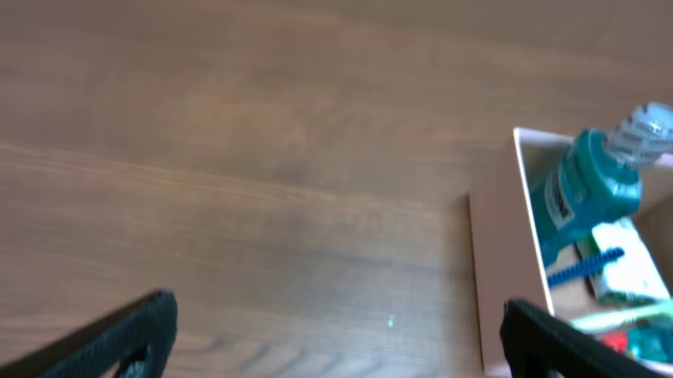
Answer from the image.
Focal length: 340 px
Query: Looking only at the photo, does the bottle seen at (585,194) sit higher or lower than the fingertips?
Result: The bottle seen at (585,194) is higher in the photo.
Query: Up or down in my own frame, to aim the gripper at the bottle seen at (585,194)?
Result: Move the gripper down.
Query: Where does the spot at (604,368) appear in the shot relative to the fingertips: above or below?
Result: The spot at (604,368) appears below the fingertips in the shot.
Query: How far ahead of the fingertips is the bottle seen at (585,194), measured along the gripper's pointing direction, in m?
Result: About 0.153 meters along the axis.
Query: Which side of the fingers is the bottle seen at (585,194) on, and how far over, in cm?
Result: Estimate: 18.4 centimeters to the right.
